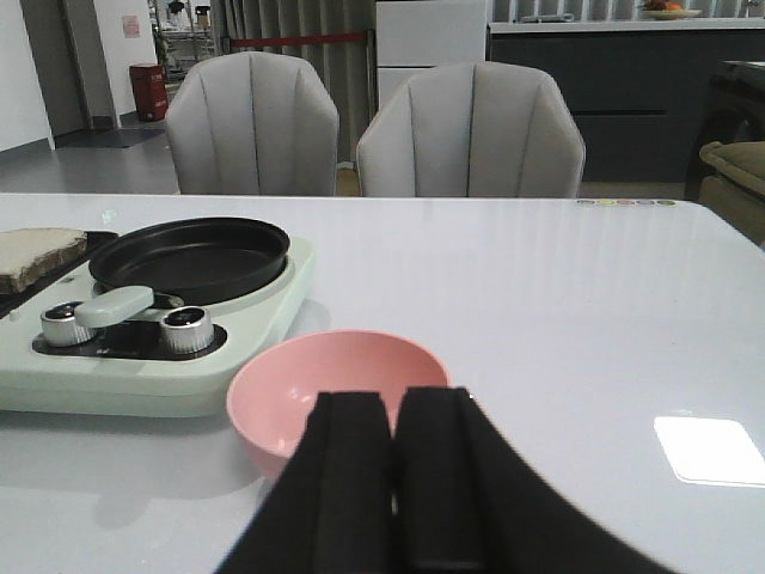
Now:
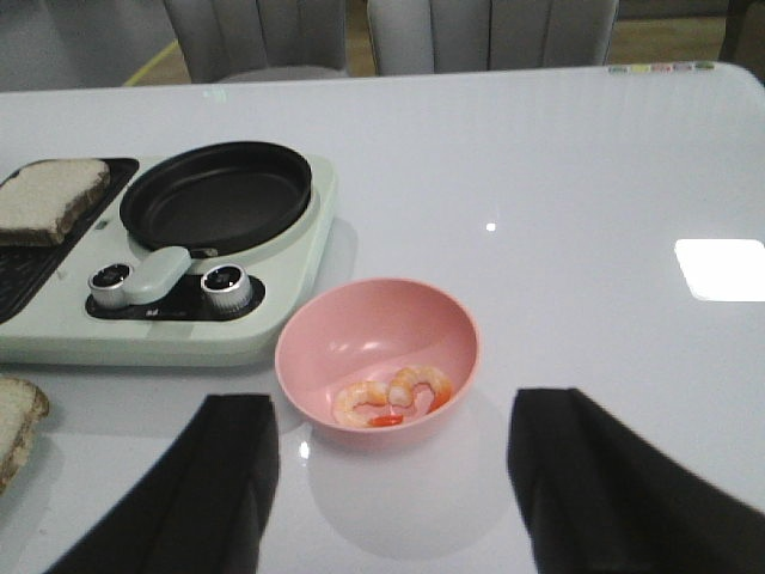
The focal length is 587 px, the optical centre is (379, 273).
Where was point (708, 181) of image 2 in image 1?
[677, 286]
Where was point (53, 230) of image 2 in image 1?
[16, 276]
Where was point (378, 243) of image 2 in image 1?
[350, 321]
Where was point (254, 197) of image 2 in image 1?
[228, 266]
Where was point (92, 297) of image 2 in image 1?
[42, 334]
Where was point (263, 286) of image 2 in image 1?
[226, 333]
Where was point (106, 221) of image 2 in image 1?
[74, 277]
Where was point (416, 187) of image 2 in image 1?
[392, 278]
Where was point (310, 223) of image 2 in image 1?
[282, 286]
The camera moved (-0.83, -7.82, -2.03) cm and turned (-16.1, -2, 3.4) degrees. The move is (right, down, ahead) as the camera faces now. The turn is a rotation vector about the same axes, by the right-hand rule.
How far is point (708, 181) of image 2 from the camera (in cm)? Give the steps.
In image 1: (677, 286)
Lens distortion: small
Corrected for the turn = (677, 286) rotated by (16.1, 2, -3.4) degrees = (711, 96)
Disparity in y = 96 - 181 = -85 px
Pixels from centre = 96 - 273 = -177 px
Depth = (focal length · move down - pixels from centre · move ahead) / disparity = (587 · (-7.82) - (-177) · (-2.03)) / (-85) = (-4590.34 - 359.31) / (-85) = -4949.65 / (-85) = 58.2 cm
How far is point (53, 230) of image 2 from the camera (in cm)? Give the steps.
In image 1: (16, 276)
Lens distortion: small
Corrected for the turn = (16, 276) rotated by (16.1, 2, -3.4) degrees = (28, 130)
Disparity in y = 130 - 230 = -100 px
Pixels from centre = 130 - 273 = -143 px
Depth = (focal length · move down - pixels from centre · move ahead) / disparity = (587 · (-7.82) - (-143) · (-2.03)) / (-100) = (-4590.34 - 290.29) / (-100) = -4880.63 / (-100) = 48.8 cm
